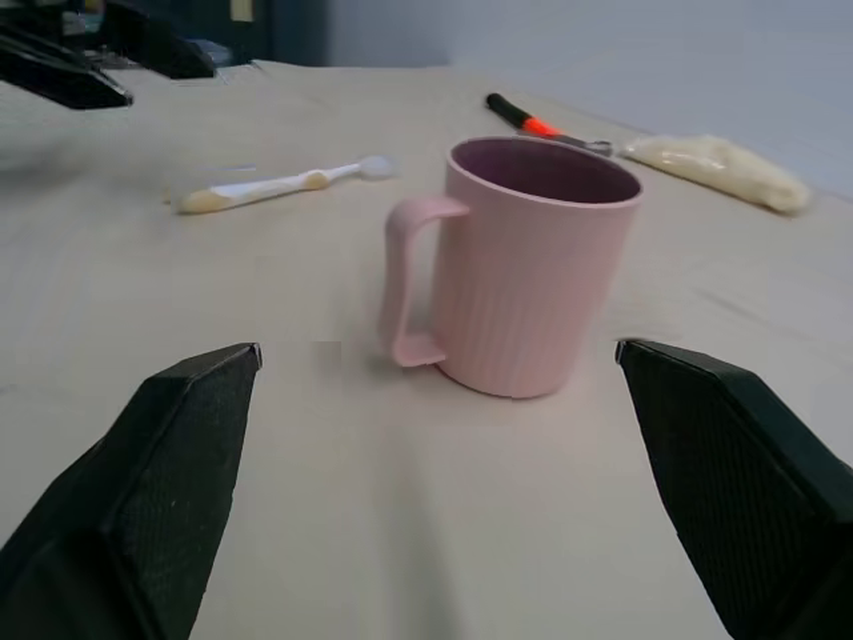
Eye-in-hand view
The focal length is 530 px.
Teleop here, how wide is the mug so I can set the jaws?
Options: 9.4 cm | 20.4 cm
9.4 cm
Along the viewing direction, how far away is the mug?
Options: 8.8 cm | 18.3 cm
18.3 cm
